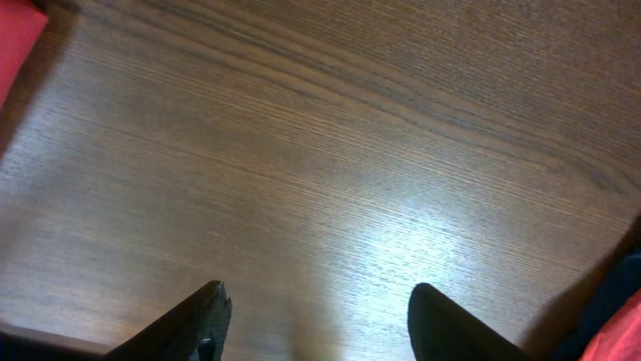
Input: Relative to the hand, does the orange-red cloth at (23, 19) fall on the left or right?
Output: Easy: left.
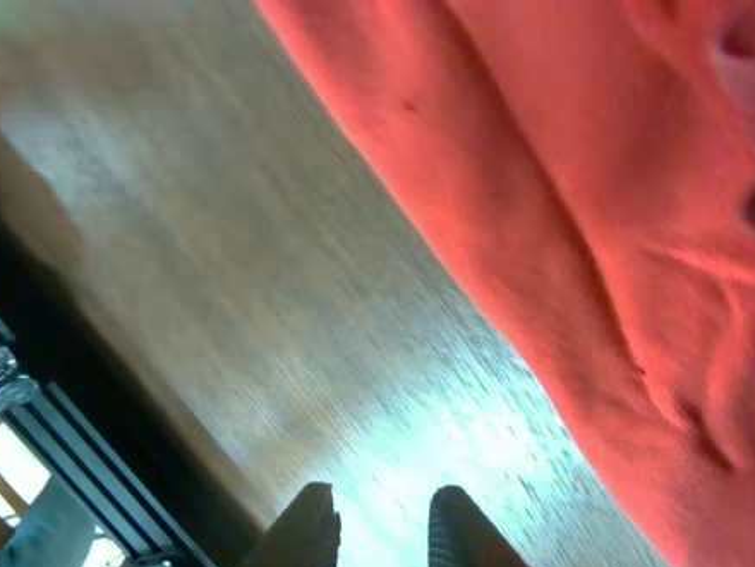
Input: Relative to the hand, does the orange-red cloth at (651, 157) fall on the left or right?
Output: Easy: right.
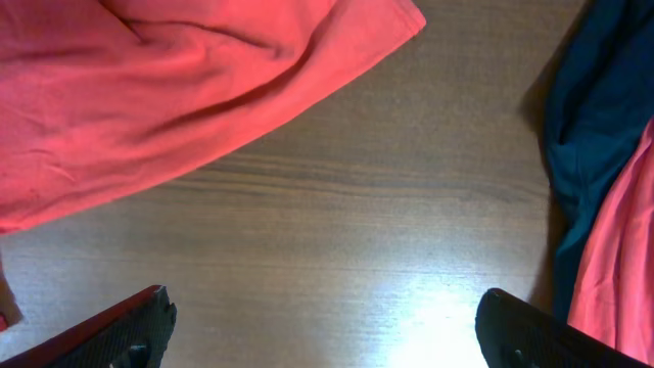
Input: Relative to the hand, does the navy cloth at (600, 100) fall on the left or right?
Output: Easy: right.
